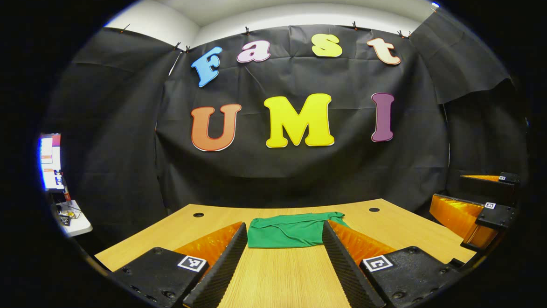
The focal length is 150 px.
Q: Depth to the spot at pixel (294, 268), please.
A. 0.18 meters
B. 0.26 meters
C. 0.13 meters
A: B. 0.26 meters
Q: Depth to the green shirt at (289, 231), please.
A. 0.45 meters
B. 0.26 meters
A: A. 0.45 meters
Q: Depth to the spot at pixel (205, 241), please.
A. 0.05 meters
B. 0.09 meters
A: B. 0.09 meters
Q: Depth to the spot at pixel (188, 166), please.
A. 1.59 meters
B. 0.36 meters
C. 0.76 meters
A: C. 0.76 meters
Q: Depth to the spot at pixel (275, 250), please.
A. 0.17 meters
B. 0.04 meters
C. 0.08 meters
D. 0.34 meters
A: D. 0.34 meters
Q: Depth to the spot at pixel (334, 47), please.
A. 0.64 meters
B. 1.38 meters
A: A. 0.64 meters
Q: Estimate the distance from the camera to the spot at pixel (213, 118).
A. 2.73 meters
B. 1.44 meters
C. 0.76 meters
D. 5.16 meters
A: C. 0.76 meters
